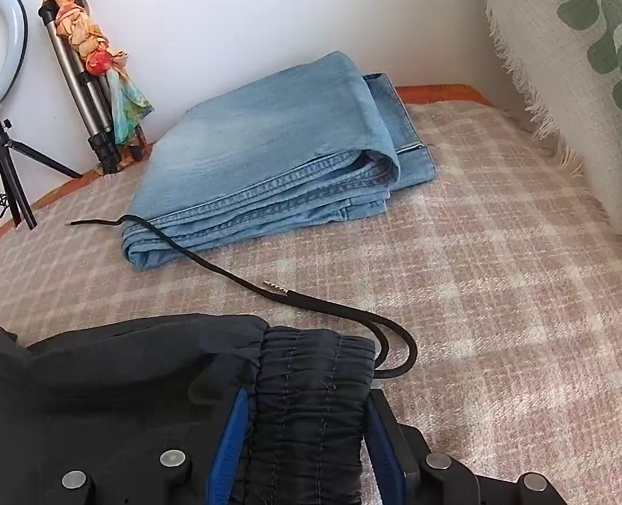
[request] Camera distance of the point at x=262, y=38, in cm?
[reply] I'd say 39.6 cm.
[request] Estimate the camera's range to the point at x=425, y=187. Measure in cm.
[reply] Somewhere near 25.9 cm.
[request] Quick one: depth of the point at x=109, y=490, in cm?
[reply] It's roughly 5.4 cm from the lens.
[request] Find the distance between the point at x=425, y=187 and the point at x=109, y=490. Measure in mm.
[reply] It's about 270 mm.
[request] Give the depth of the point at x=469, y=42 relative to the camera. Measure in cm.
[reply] 38.8 cm from the camera.
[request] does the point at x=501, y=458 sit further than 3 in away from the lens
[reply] yep
